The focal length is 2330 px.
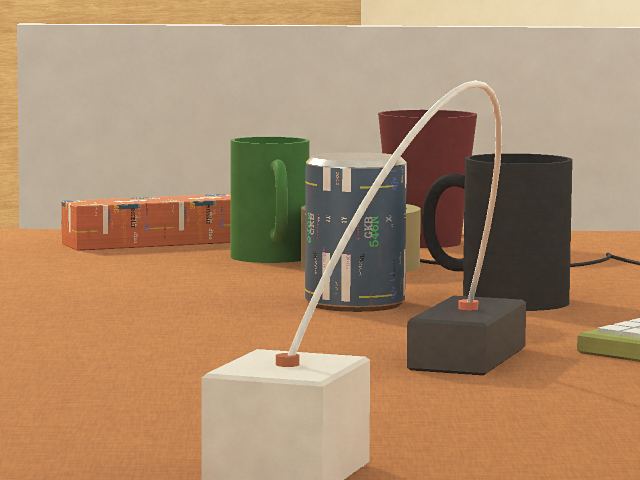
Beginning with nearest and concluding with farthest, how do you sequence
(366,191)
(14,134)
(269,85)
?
(366,191)
(269,85)
(14,134)

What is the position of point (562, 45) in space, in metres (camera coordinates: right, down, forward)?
(0.252, -0.202, 2.424)

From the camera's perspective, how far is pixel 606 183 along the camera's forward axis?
244.4 cm

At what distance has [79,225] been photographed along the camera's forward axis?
2.000m

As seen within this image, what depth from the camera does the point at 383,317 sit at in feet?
5.487

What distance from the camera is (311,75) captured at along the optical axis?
242.3 centimetres

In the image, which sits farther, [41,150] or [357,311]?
[41,150]

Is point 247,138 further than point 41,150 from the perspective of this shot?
No

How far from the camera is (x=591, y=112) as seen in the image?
2.434 metres

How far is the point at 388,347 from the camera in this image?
1.554 metres

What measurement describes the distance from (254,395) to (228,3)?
485.3 cm

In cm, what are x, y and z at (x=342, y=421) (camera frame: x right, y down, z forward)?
(1.1, 9.1, 116.9)

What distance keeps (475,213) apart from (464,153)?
1.054 ft

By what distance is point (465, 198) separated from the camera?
172.8 centimetres

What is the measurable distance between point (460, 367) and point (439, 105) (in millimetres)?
275

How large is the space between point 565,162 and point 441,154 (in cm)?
31.8

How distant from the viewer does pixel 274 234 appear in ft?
6.274
